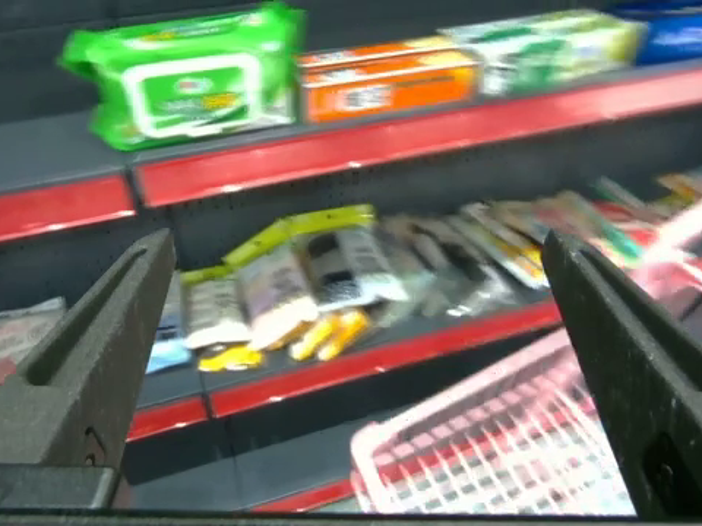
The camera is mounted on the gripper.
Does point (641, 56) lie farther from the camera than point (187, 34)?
yes
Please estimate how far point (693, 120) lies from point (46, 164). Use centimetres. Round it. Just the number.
127
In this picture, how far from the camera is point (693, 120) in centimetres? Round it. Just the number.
114
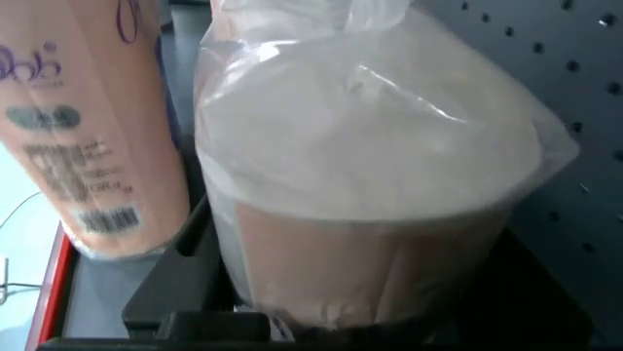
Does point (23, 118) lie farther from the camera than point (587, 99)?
no
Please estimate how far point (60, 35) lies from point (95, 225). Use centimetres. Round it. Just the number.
12
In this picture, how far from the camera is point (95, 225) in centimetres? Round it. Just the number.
20
